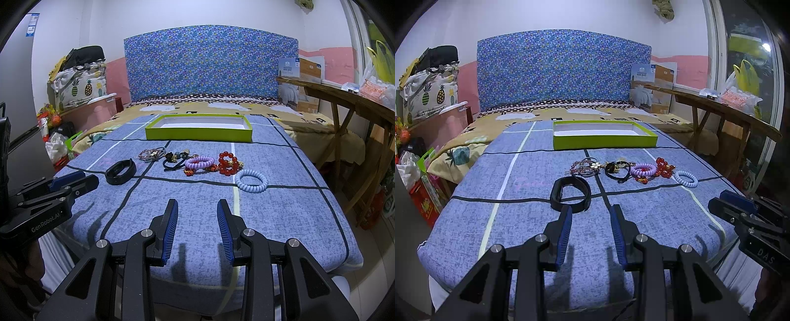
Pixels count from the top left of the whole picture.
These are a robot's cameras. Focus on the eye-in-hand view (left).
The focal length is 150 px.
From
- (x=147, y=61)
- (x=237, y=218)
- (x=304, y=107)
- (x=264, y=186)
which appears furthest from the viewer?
(x=147, y=61)

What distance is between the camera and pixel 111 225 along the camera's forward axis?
0.529 feet

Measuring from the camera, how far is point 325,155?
642mm

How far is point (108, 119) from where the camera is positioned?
1113mm

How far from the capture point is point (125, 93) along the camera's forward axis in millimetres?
1493

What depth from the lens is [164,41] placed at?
1.18 m

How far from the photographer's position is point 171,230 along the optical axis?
0.293ft

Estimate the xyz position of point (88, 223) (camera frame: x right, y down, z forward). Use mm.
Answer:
(-147, 79, 159)

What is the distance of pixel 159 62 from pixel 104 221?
1.67m

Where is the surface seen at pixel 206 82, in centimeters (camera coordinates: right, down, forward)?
(10.0, -87.2, 142.1)

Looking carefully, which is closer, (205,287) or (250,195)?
(205,287)

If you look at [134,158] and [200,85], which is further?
[200,85]

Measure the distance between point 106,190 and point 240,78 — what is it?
161.2cm

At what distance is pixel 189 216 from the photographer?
178 millimetres

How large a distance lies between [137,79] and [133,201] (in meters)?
1.70

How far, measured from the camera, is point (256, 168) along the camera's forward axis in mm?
265

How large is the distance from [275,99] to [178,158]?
5.275 ft
